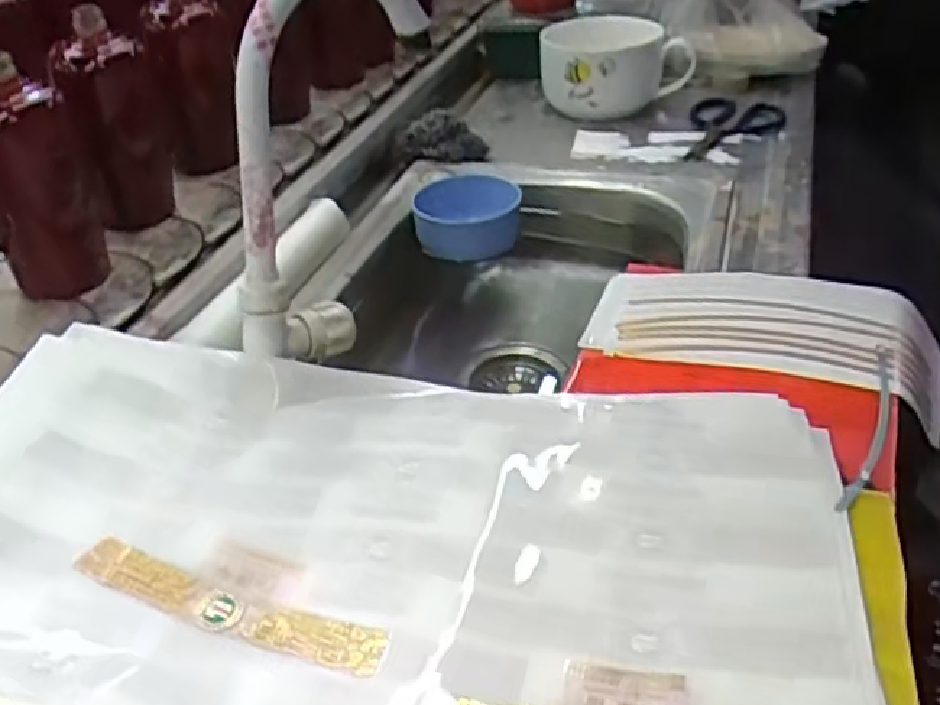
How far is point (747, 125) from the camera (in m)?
1.042
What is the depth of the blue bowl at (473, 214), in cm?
90.6
